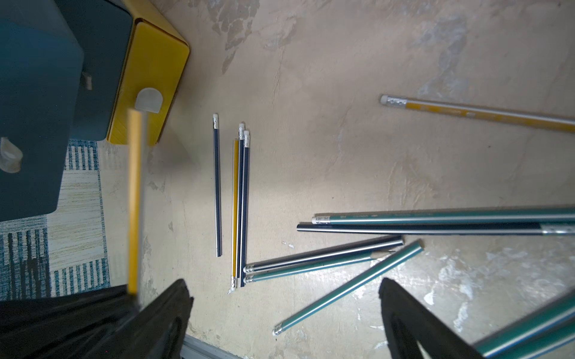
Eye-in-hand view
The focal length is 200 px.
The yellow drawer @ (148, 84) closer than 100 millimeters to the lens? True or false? False.
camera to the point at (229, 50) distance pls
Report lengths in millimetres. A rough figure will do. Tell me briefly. The camera is 271 millimeters from the point at (229, 50).
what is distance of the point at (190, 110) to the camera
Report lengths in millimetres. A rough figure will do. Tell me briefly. Roughly 325 millimeters.
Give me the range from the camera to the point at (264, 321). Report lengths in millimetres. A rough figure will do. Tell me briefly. I'd estimate 251 millimeters.
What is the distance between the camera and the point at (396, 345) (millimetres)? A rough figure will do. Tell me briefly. Roughly 84 millimeters.
